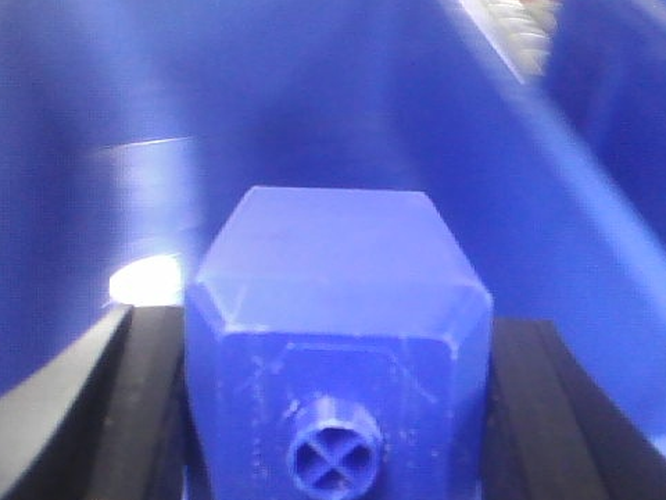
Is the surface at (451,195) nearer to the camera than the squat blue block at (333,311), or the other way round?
the squat blue block at (333,311)
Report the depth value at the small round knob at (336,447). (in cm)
9.2 centimetres
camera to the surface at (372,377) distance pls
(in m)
0.090 metres
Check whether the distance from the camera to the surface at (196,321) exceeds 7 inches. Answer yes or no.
no
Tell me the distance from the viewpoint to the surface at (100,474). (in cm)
8.4 centimetres
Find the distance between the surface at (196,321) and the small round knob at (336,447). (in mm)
25 millimetres
